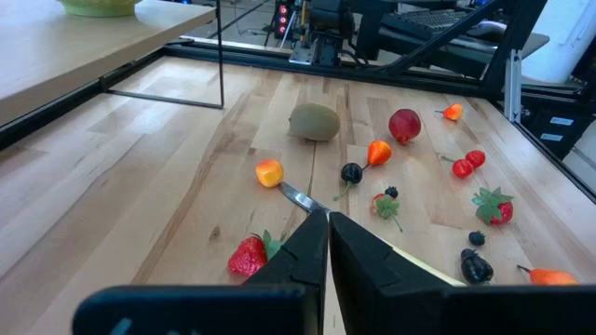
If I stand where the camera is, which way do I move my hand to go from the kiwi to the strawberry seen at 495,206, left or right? right
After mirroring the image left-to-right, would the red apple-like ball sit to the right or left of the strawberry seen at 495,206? right
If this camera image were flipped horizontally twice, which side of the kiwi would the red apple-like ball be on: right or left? right
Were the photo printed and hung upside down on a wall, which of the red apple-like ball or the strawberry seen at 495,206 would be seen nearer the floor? the red apple-like ball
